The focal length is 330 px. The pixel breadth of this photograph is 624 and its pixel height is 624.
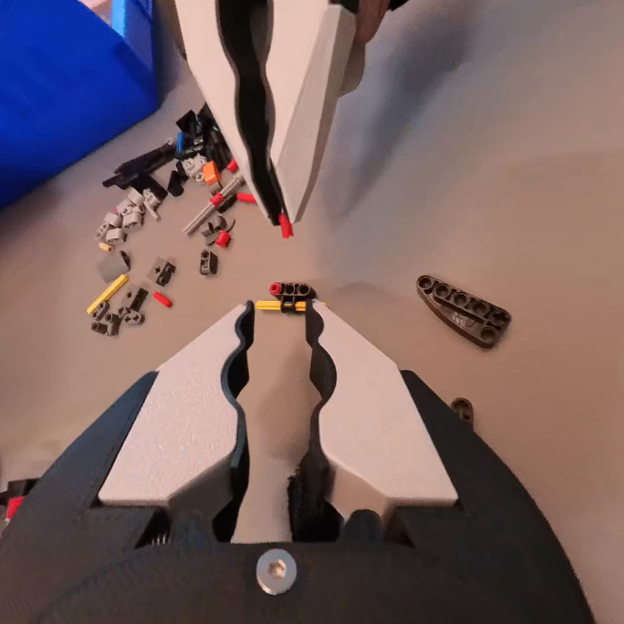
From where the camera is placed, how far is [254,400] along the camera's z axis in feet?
0.55

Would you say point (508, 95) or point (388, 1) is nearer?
point (388, 1)

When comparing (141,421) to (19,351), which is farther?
(19,351)

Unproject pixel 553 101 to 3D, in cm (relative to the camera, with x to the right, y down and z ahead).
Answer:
(10.7, -9.3, 17.3)

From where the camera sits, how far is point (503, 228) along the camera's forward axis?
159 millimetres

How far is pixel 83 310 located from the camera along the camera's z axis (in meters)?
0.23

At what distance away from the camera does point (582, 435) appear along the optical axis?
125mm

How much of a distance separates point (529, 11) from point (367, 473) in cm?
24.1

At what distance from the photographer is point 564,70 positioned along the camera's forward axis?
0.578ft

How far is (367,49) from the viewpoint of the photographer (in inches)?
8.80

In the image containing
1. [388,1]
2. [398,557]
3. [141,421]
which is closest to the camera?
[398,557]

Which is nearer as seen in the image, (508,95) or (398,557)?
(398,557)

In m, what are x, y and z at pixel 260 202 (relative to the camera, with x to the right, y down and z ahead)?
(-0.022, -0.043, 0.138)

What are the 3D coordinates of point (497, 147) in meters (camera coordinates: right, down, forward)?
(0.084, -0.075, 0.174)

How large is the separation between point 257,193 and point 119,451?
0.342 ft

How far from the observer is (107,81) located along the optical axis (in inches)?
9.80

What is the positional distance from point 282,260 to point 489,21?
0.16 meters

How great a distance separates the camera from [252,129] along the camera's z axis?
0.425ft

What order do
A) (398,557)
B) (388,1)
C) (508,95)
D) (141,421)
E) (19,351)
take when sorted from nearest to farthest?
1. (398,557)
2. (141,421)
3. (388,1)
4. (508,95)
5. (19,351)

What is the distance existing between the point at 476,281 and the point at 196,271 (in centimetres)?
15.6

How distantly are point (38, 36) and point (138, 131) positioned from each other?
80 mm

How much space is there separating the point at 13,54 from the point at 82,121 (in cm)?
5.6

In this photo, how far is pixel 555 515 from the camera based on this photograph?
0.12 metres
